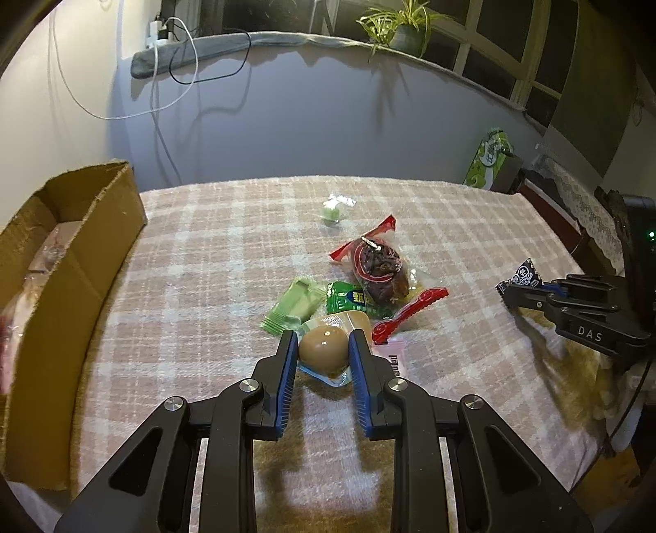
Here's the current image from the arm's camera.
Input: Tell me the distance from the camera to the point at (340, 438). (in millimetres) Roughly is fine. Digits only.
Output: 112
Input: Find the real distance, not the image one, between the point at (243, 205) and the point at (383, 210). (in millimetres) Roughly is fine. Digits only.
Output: 139
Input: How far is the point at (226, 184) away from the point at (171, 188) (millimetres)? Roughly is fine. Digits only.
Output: 65
